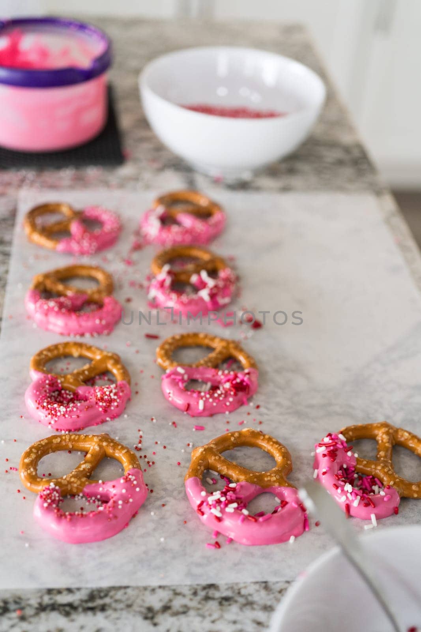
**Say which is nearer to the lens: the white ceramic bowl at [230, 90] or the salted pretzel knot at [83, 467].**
salted pretzel knot

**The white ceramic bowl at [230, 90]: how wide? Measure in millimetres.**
137

